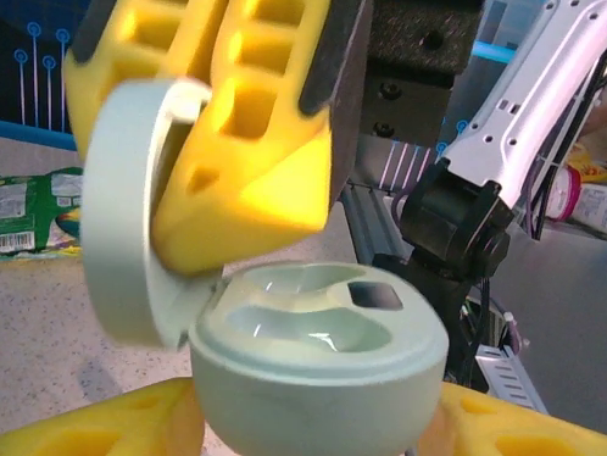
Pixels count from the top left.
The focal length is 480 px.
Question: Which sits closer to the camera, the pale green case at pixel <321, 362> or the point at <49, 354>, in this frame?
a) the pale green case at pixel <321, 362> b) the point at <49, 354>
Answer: a

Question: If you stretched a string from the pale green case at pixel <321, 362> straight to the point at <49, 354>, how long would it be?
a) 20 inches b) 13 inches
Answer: b

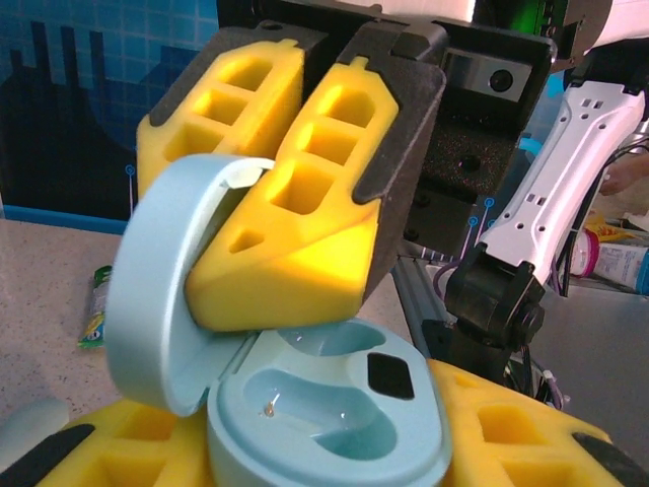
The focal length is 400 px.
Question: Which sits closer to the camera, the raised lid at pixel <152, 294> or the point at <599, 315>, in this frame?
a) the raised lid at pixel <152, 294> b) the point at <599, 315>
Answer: a

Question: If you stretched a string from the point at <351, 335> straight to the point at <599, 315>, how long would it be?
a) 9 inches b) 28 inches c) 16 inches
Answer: b

